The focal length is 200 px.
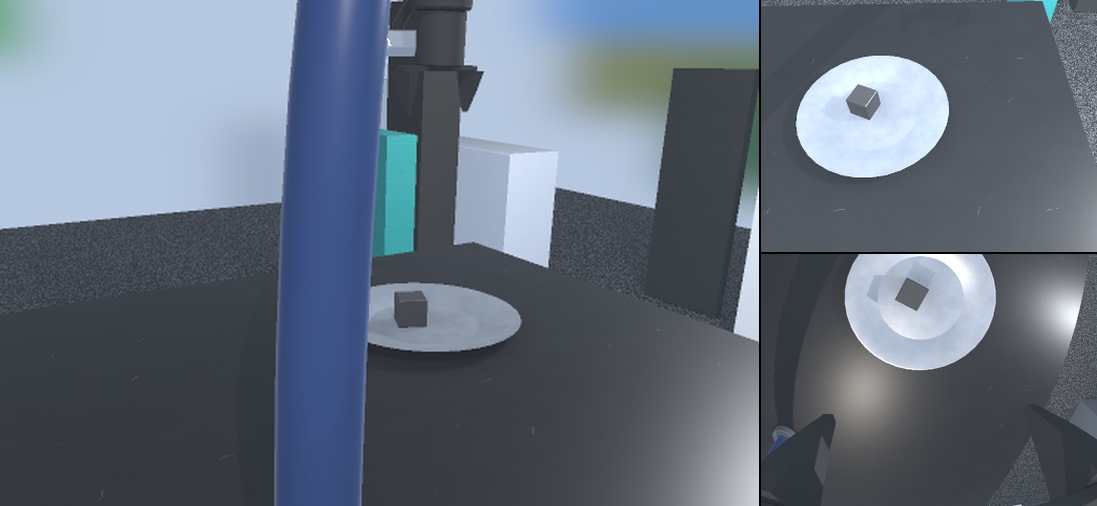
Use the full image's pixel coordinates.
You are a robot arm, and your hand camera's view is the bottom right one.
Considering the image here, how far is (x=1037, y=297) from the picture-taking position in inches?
13.19

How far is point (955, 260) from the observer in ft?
0.951

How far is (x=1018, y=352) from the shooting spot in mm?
392

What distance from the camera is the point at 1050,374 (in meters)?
0.427

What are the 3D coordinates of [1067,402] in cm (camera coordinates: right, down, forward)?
(127.7, 21.4, 156.4)

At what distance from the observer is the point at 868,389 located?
40.8 centimetres

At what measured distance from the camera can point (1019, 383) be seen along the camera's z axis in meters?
0.430

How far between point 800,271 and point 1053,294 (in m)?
0.487

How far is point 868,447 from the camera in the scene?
496 mm

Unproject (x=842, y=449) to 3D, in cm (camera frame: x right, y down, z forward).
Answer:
(-23.7, 19.3, 49.8)

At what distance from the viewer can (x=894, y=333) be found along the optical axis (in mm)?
349

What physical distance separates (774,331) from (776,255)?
15.5cm

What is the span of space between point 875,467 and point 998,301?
1.750 ft

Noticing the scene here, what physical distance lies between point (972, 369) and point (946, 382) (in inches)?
2.36
